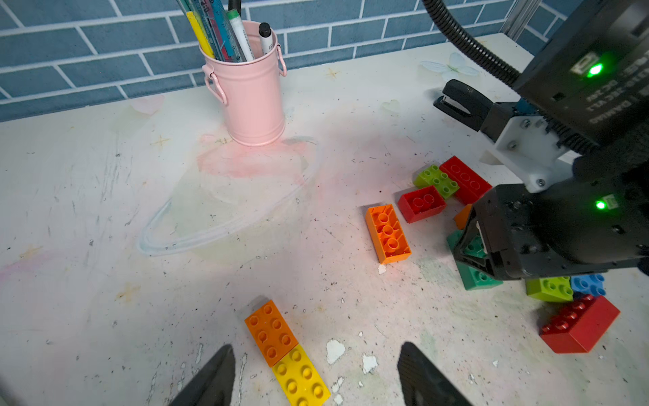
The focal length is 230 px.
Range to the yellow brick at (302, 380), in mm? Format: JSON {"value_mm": 203}
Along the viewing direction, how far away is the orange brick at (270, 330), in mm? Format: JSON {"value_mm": 221}
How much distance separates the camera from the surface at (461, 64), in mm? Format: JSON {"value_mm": 473}
